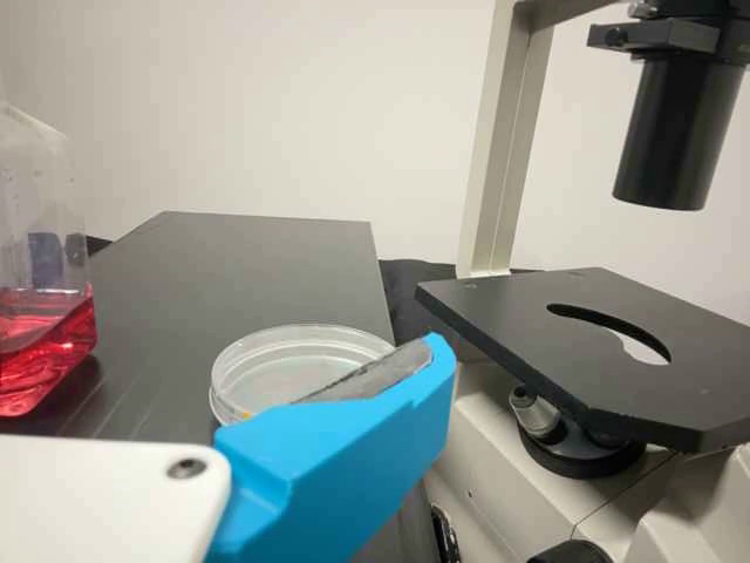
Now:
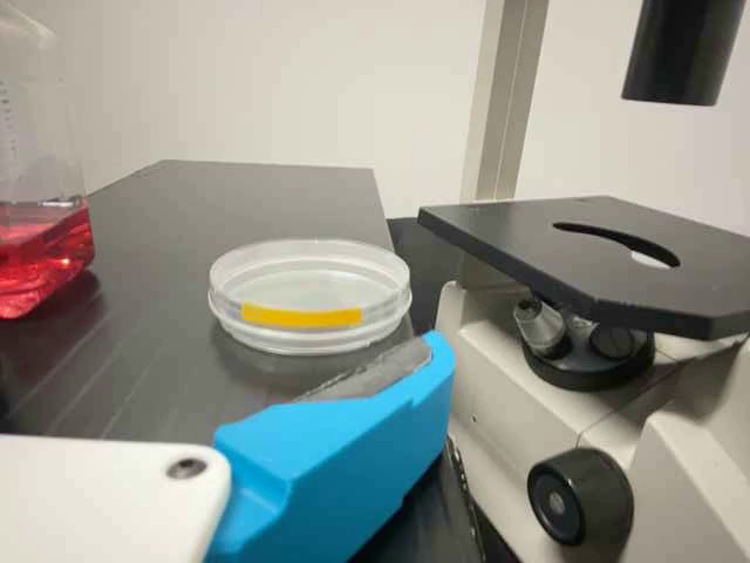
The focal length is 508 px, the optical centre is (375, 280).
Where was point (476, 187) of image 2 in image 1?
[472, 254]
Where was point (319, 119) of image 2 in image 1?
[318, 163]
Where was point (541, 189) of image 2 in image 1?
[536, 234]
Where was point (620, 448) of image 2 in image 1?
[614, 544]
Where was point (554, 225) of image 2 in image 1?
[548, 308]
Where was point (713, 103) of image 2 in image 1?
[701, 207]
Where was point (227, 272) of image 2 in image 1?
[228, 364]
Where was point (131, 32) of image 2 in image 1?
[137, 76]
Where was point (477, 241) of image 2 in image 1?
[473, 327]
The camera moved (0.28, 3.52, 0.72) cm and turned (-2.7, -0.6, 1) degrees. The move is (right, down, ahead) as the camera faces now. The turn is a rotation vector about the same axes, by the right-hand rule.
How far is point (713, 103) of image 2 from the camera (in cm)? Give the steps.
Match in image 1: (701, 207)
Lens distortion: small
Corrected for the turn = (701, 207) rotated by (2.7, 0.6, -1) degrees = (710, 176)
Parallax in y = 176 - 103 = 73 px
Pixels from centre = 176 - 280 = -104 px
Depth = (focal length * move down - pixels from centre * move ahead) / parallax = (508 * 3.52 - (-104) * 0.72) / 73 = (1788.16 - (-74.88)) / 73 = 1863.04 / 73 = 25.5 cm
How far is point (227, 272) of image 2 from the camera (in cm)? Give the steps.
Match in image 1: (228, 364)
Lens distortion: small
Corrected for the turn = (228, 364) rotated by (2.7, 0.6, -1) degrees = (236, 342)
Parallax in y = 342 - 272 = 70 px
Pixels from centre = 342 - 280 = 62 px
Depth = (focal length * move down - pixels from centre * move ahead) / parallax = (508 * 3.52 - 62 * 0.72) / 70 = (1788.16 - 44.64) / 70 = 1743.52 / 70 = 24.9 cm
